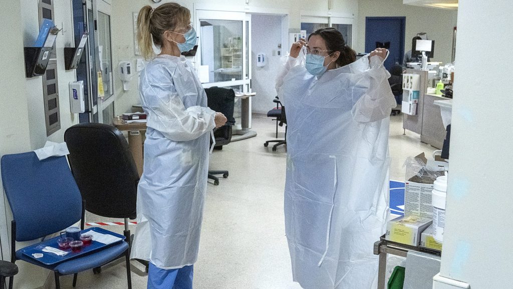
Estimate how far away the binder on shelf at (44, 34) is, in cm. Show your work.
Opposite edges: (49, 19), (40, 47)
True span ≈ 14.8 cm
Apparent span = √((49 − 40)² + (47 − 19)²) = 29 px
Focal length ≈ 500 px
Distance = focal length × true span / apparent span = 500 × 14.8 / 29 = 255.2 cm
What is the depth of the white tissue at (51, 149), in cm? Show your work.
Opposite edges: (34, 152), (67, 146)
True span ≈ 17.7 cm
Apparent span = √((67 − 34)² + (152 − 146)²) = 34 px
Distance = focal length × true span / apparent span = 500 × 17.7 / 34 = 260.3 cm
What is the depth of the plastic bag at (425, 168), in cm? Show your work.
Opposite edges: (405, 171), (446, 171)
True span ≈ 14.5 cm
Apparent span = 446 − 405 = 41 px
Distance = focal length × true span / apparent span = 500 × 14.5 / 41 = 176.8 cm
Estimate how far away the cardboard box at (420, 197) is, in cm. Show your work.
Opposite edges: (418, 182), (418, 216)
True span ≈ 11.8 cm
Apparent span = 216 − 182 = 34 px
Distance = focal length × true span / apparent span = 500 × 11.8 / 34 = 173.5 cm
